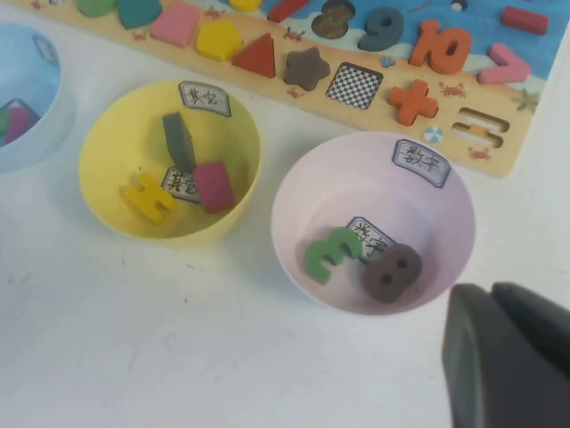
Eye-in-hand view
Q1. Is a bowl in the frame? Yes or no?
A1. Yes.

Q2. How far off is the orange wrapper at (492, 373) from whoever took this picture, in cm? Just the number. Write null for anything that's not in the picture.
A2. null

